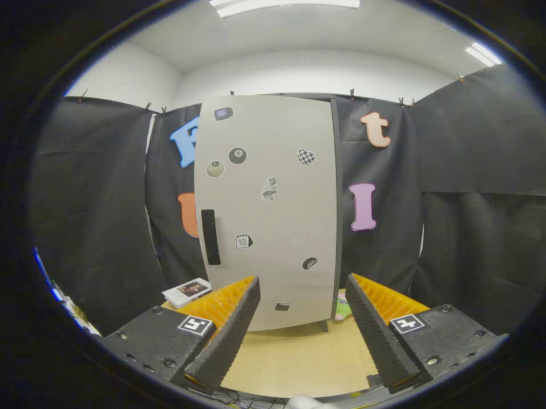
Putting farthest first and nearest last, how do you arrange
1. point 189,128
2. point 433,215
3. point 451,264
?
point 189,128 → point 433,215 → point 451,264

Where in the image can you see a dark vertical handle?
[210, 237]

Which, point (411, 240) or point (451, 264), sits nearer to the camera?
point (451, 264)

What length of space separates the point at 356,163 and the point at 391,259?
77.0cm

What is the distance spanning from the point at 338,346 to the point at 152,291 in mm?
1204

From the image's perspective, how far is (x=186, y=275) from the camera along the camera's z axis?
1073mm

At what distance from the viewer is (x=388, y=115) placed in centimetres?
97.4

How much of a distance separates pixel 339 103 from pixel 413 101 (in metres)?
0.62

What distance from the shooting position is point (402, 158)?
38.56 inches

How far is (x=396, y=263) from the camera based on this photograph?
1010 mm

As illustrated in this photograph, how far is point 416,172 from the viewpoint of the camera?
963mm

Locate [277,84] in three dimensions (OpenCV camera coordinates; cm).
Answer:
(-0.3, -99.0, 107.3)

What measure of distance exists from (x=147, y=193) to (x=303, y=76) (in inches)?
57.17

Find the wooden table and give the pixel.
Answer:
(298, 358)

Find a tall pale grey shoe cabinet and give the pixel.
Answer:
(269, 211)

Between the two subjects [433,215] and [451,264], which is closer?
[451,264]

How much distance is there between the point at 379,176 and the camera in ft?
3.28

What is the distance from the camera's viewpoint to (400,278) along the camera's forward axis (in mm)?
1008

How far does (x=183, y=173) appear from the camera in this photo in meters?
1.07

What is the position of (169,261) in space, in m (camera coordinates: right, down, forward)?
(-0.727, 0.434, 1.091)
